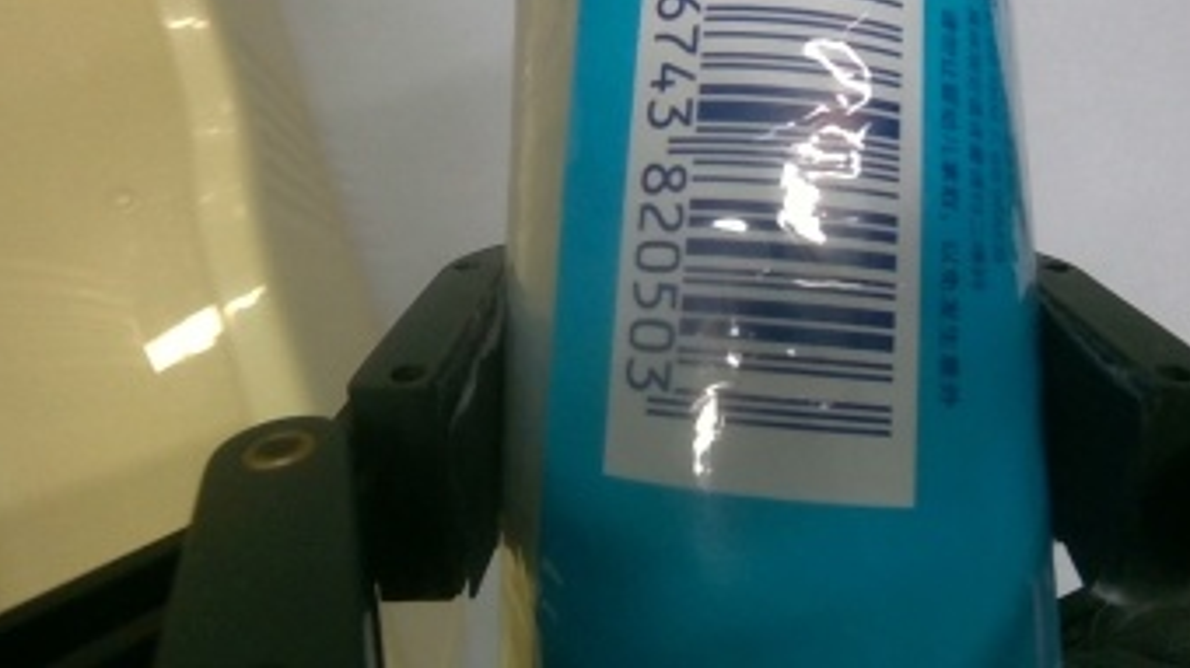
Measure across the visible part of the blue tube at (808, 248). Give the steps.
Real size ≈ 4.8 cm
Edges: (558, 248), (1030, 248)
Size in pixels = 1030 - 558 = 472 px
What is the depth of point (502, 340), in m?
0.084
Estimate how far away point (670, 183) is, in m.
0.070
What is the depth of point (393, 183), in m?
0.293
